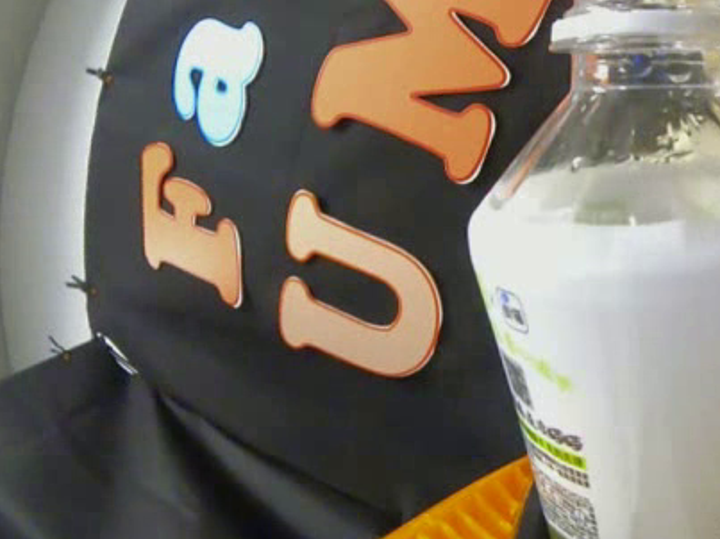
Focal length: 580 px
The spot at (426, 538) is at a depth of 0.109 metres.
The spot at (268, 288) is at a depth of 0.984 metres.
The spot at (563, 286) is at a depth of 0.072 metres.
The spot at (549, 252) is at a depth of 0.073 metres.
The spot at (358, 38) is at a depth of 0.762 metres.
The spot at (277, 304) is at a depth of 0.982 metres.
